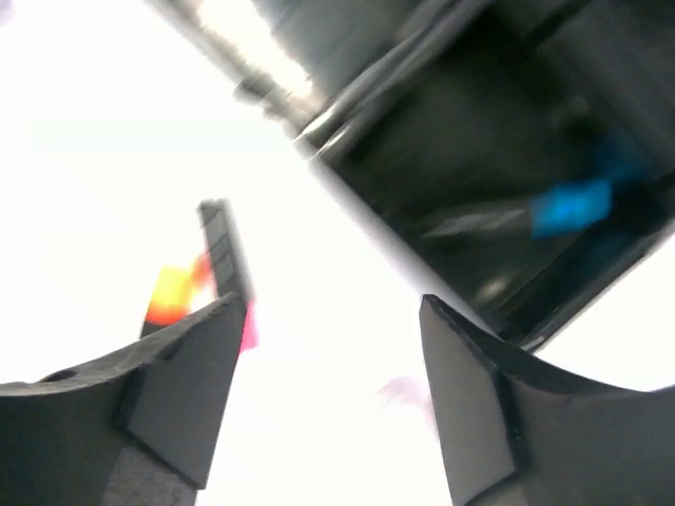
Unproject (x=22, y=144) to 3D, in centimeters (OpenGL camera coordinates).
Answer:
(-20.2, 6.6, -25.5)

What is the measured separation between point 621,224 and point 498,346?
0.670 feet

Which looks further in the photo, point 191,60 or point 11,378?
point 11,378

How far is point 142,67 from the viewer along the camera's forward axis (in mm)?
244

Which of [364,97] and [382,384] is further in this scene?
[382,384]

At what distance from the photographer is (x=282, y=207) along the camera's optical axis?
26.3cm

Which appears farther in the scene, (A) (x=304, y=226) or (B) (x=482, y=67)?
(A) (x=304, y=226)

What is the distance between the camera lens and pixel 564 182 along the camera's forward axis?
0.25 meters

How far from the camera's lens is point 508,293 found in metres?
0.27

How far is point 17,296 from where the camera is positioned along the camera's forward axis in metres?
0.28

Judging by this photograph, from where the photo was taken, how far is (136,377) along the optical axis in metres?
0.08

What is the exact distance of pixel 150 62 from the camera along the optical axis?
0.799ft

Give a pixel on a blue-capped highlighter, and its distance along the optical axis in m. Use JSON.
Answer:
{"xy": [570, 206], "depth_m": 0.250}

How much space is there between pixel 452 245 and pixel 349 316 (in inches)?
3.27

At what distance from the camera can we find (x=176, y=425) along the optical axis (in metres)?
0.09

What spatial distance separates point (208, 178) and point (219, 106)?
44 millimetres

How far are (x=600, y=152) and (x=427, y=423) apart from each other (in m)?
0.21

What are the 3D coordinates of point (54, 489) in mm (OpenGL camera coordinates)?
(-43, -35, -60)
